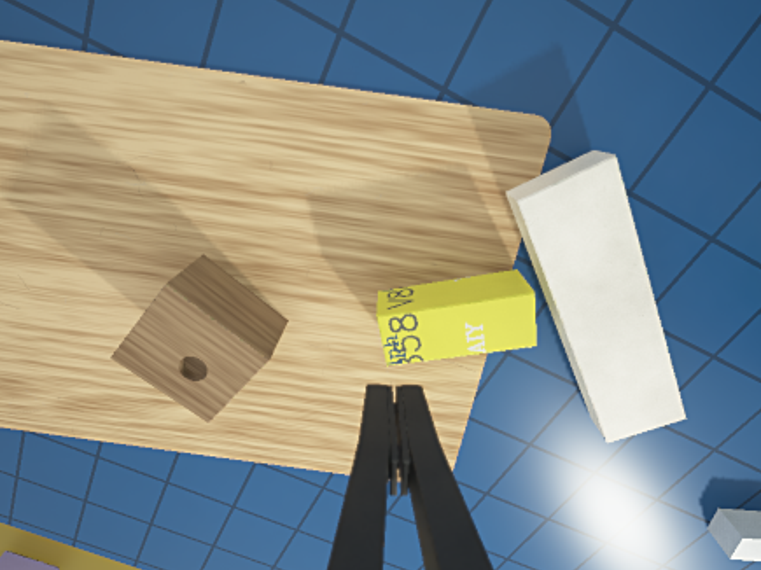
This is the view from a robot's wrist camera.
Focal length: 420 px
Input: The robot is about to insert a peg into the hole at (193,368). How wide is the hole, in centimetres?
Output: 1.5 centimeters
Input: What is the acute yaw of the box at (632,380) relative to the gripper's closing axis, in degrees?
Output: 61°
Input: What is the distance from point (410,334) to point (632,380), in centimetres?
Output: 12.5 centimeters
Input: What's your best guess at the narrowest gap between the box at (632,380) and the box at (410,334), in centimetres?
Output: 0.8 centimeters
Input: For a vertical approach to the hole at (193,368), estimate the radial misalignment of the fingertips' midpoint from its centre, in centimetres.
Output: 10.5 centimeters
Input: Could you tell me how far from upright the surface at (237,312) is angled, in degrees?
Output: 0°
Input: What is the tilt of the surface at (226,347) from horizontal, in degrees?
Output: 0°
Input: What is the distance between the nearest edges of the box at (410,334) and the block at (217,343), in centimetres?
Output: 5.6 centimeters
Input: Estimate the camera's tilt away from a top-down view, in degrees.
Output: 23°
